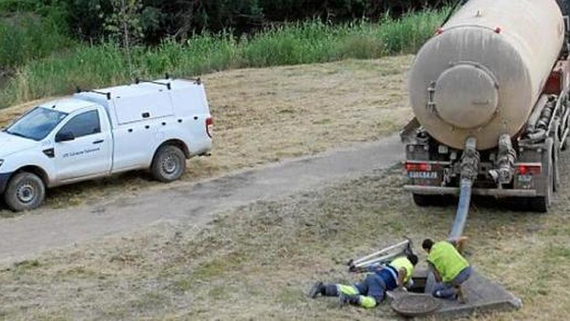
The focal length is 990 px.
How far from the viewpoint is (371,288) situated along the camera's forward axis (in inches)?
456

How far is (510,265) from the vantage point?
41.9 ft

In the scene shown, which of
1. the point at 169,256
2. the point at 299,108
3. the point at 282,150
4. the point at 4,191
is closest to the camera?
the point at 169,256

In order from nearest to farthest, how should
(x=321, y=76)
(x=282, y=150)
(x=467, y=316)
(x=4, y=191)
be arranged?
1. (x=467, y=316)
2. (x=4, y=191)
3. (x=282, y=150)
4. (x=321, y=76)

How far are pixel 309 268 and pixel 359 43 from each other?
835 inches

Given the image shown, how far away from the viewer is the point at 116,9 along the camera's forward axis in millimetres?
33156

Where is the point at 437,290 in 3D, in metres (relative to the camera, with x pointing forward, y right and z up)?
(11.33, 1.75, -1.49)

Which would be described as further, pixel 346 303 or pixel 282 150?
pixel 282 150

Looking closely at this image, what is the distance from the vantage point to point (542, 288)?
11.8 meters

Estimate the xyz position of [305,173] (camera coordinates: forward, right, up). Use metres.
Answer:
(18.55, 0.38, -0.24)

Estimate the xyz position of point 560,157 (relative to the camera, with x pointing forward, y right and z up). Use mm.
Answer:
(18312, 5100, 60)

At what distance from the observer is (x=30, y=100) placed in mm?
28328

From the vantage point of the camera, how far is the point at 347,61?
105 feet

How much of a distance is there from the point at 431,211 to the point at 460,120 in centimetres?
213

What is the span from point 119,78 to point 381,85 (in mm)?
8385

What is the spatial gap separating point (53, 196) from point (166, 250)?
14.3 ft

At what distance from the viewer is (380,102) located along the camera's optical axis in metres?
25.4

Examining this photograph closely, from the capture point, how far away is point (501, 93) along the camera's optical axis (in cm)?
1366

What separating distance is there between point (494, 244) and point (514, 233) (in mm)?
648

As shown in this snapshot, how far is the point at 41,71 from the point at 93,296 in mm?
20846

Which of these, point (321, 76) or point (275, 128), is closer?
point (275, 128)

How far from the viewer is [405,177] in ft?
57.5

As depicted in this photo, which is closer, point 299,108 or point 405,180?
point 405,180
